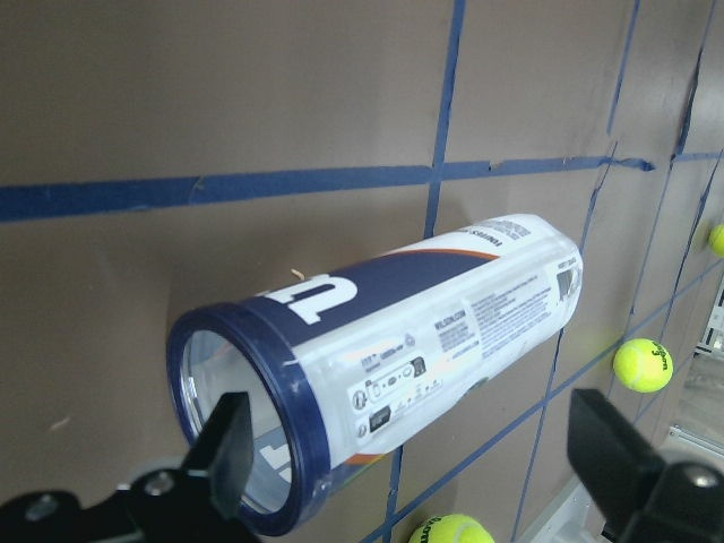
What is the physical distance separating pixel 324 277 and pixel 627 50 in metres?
0.386

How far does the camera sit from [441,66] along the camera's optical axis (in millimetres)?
263

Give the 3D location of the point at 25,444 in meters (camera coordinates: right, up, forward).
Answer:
(-0.107, -0.054, 0.165)

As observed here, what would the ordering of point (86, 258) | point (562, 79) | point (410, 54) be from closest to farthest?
point (86, 258)
point (410, 54)
point (562, 79)

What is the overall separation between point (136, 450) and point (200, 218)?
9.0 cm

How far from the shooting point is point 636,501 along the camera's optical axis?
0.106 m

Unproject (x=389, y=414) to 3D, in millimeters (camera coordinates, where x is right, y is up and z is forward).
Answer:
(8, -46, 172)

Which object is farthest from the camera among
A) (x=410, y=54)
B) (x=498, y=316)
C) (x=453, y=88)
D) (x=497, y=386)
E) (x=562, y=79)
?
(x=497, y=386)

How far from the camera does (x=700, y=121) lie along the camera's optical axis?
679mm

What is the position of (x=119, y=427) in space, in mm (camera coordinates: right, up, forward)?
(-88, -55, 188)

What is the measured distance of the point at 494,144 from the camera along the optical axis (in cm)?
32.0

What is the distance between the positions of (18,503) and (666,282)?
85.1 cm

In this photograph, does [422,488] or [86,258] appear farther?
[422,488]

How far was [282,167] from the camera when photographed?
0.207m

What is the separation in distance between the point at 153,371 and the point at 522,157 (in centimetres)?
26.7

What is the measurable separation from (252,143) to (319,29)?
2.06 inches

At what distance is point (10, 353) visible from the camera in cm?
15.5

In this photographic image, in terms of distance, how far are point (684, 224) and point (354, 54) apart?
0.721 metres

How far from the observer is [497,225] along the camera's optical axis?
0.259 meters

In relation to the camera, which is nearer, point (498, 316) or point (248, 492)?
point (248, 492)

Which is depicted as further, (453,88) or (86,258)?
(453,88)

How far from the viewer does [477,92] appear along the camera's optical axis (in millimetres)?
292

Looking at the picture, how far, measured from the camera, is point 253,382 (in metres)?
0.180
